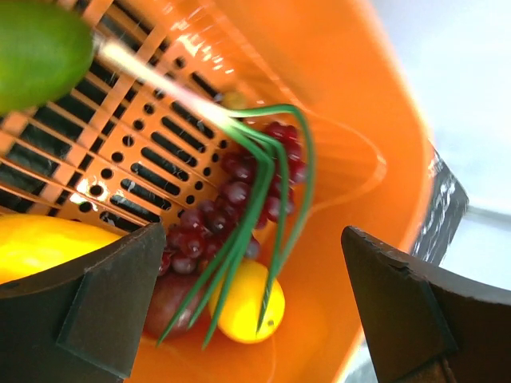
How deep is the orange basket at (359, 104) relative to the fingertips, in the gripper's pointing direction? In centimetres, please. Round it. Leave out the unit.
Answer: 14
Is the robot's tool lined up with the orange basket at (359, 104), allowing 5 centimetres of error?
Answer: No.
